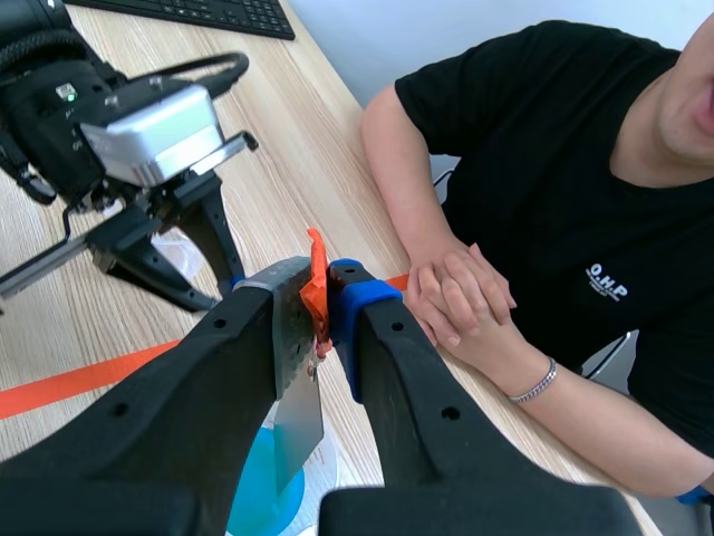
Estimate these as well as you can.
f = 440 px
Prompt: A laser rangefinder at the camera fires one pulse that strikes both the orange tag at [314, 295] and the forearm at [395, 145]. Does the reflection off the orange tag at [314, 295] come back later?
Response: No

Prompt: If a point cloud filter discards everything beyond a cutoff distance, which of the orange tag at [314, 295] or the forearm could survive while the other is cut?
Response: The orange tag

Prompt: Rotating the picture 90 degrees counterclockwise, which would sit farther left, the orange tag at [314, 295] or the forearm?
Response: The forearm

